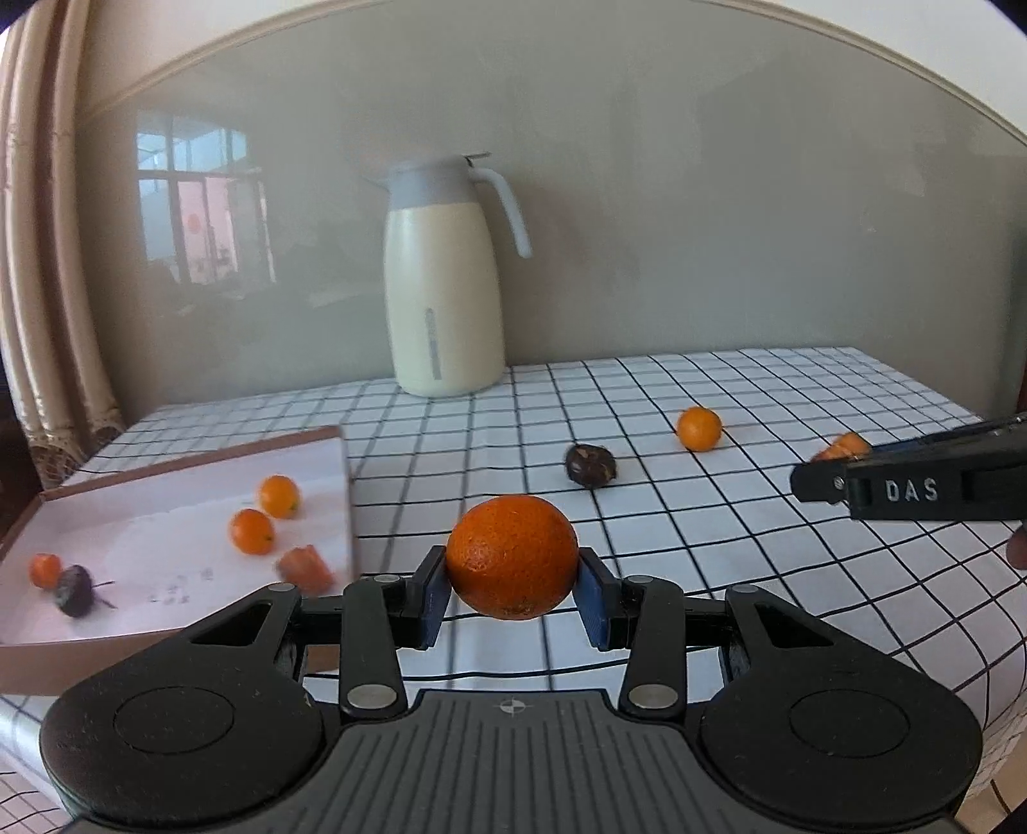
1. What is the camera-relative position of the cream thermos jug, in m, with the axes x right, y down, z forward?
(-0.074, -0.138, 0.492)
